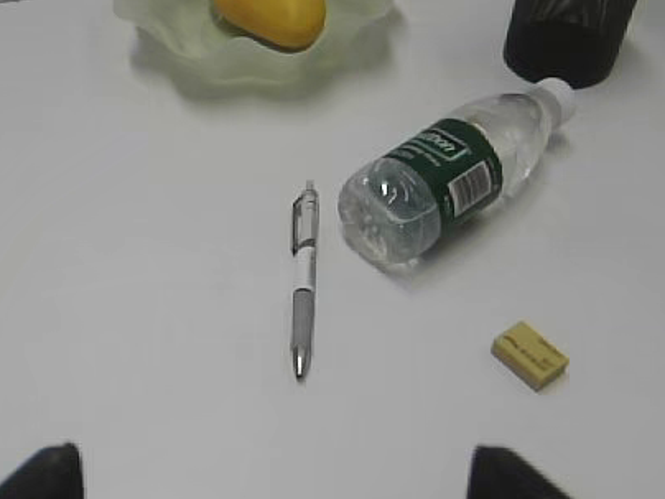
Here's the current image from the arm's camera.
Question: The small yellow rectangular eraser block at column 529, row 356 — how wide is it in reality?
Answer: 2.4 cm.

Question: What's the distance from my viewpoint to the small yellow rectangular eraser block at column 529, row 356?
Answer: 41.5 cm.

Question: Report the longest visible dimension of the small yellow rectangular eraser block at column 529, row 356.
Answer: 3.4 cm.

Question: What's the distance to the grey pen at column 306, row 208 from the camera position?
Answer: 49.3 cm.

